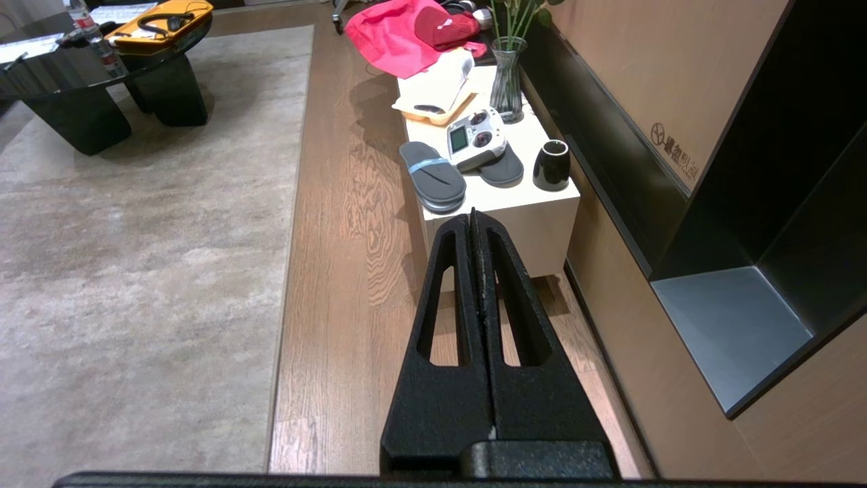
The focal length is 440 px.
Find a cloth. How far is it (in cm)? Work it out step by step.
Pixel: (443, 29)
Edge pixels: (415, 26), (476, 34)
Size in pixels = sqrt((476 - 415)**2 + (34 - 26)**2) = 62 px
Actual size ~ 22.9 cm
Depth = focal length * actual size / size in pixels = 440 * 22.9 / 62 = 162.5 cm
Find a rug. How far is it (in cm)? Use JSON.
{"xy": [145, 228], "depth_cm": 165.4}
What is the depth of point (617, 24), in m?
0.886
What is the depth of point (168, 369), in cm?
124.3
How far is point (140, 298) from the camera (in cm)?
142.1
